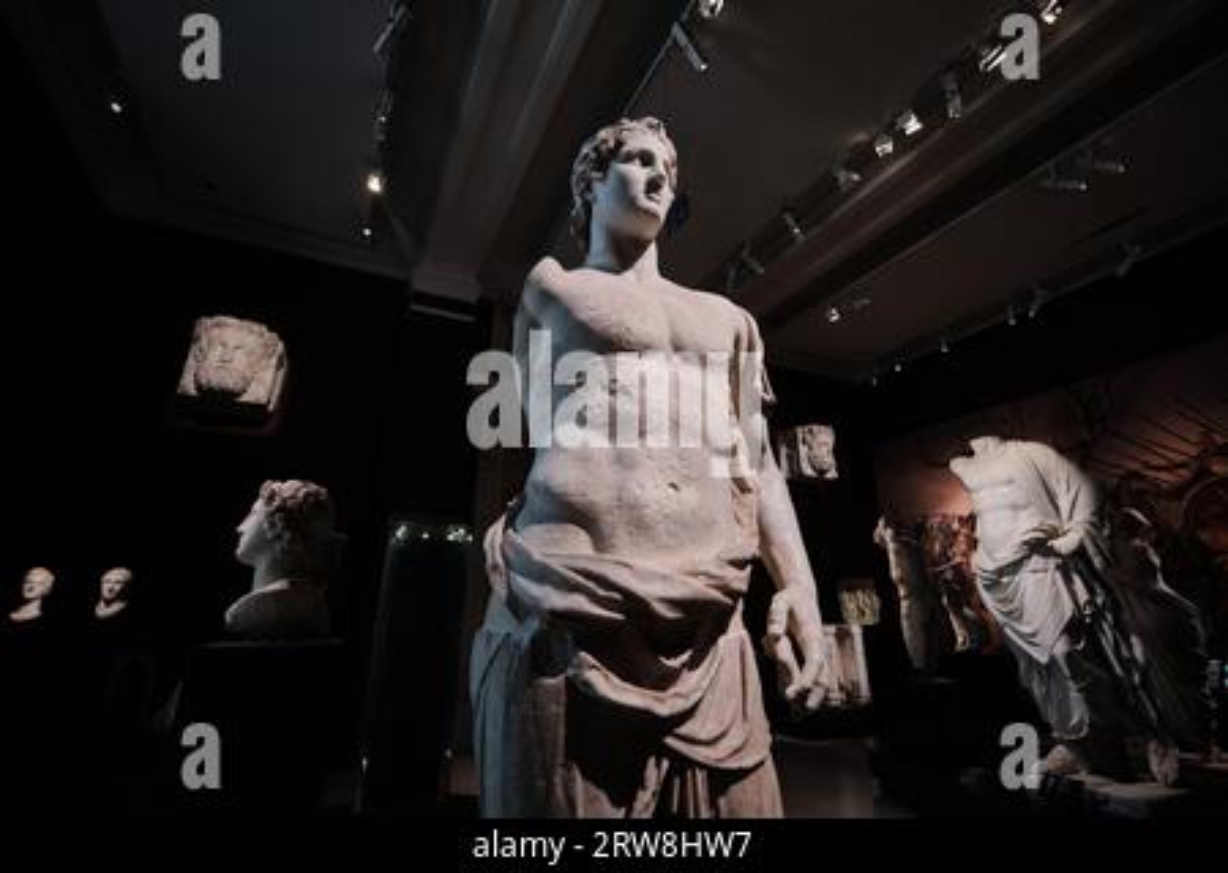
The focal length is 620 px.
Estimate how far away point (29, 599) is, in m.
3.85
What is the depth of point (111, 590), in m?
4.15
